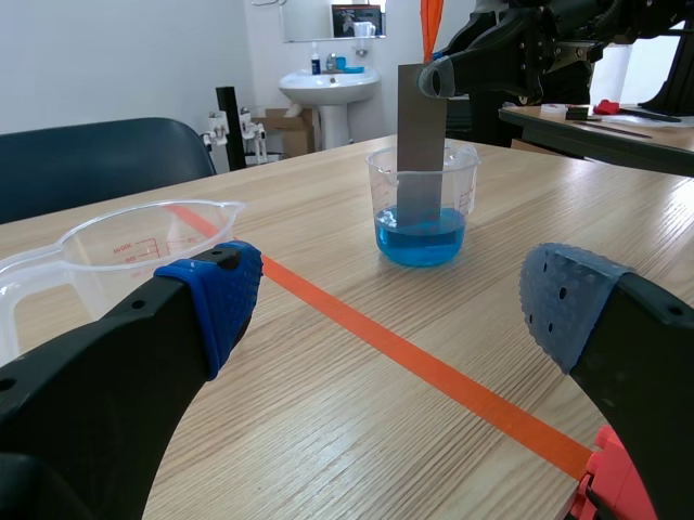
**Question:** How far from the camera would you say the spot at pixel (113, 503) is, in cm? Just the number.
**Answer:** 6.9

**Question:** How far from the camera would you say the spot at pixel (523, 34) is, in cm? Just the number.
**Answer:** 31.3

**Question:** How far from the camera would you say the spot at pixel (72, 455) is, in cm? Just the number.
**Answer:** 6.1

**Question:** How far from the camera would you say the spot at pixel (410, 414) is, in cm? Just the number.
**Answer:** 22.4

**Question:** How far from the camera would you say the spot at pixel (269, 183) is, in cm? Just the number.
**Answer:** 61.6

**Question:** How far from the camera would you say the spot at pixel (489, 43) is, in cm? Just the number.
**Answer:** 31.2

